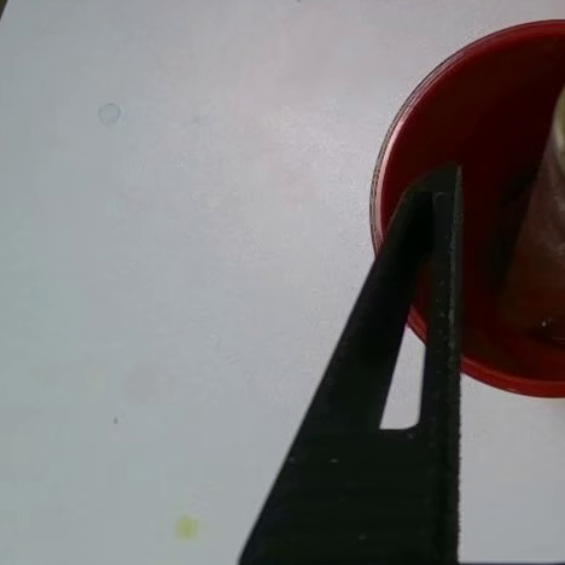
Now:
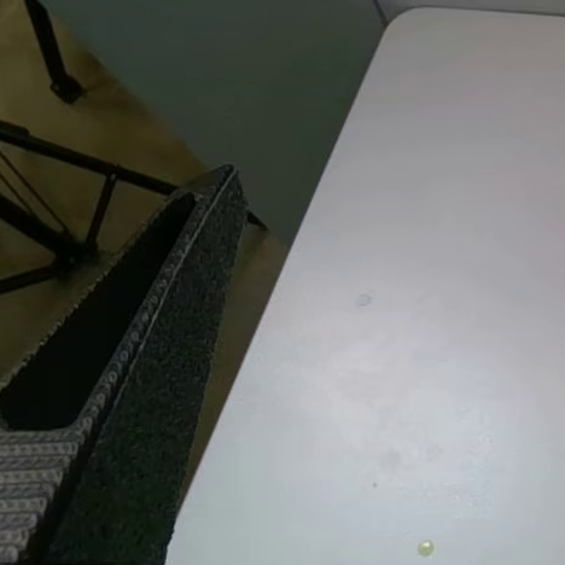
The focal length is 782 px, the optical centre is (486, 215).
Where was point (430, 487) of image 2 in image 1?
[198, 429]
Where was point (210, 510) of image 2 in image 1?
out of view
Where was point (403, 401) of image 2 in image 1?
[163, 288]
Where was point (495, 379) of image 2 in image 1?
[306, 262]
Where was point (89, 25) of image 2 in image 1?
out of view
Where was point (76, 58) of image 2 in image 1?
out of view
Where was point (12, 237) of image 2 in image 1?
out of view
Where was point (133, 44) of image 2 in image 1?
out of view
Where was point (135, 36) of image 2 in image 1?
out of view
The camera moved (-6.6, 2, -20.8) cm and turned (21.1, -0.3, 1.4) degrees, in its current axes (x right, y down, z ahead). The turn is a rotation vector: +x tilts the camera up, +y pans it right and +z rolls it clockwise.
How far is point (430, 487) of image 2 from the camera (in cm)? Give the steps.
Same point in image 1: (198, 429)
Lens distortion: small
Without the rotation = (198, 429) rotated by (-21.1, 0.3, -1.4) degrees = (156, 800)
Parallax in y = 800 - 487 = 313 px
Pixels from centre = 800 - 215 = 585 px
Depth = (focal length * move down - pixels from centre * move ahead) / parallax = (782 * 2 - 585 * (-20.8)) / 313 = (1564 - (-12168)) / 313 = 13732 / 313 = 43.9 cm
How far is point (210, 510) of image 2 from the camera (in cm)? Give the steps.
Same point in image 1: out of view, so can't triangulate
Depth ≈ 45.8 cm
